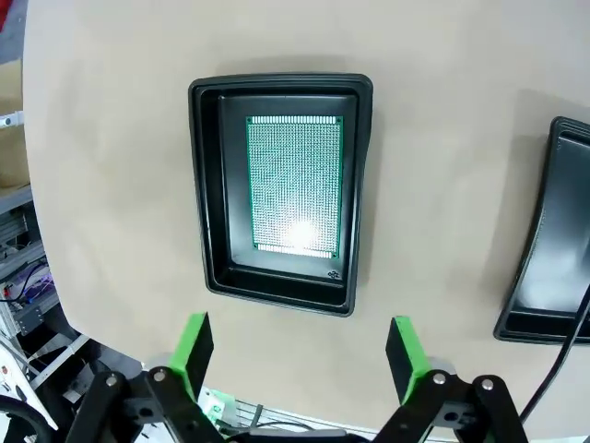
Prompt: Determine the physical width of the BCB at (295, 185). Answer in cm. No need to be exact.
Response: around 8 cm

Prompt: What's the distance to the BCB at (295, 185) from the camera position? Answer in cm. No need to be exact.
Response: around 27 cm

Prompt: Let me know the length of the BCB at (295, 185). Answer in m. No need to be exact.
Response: around 0.12 m

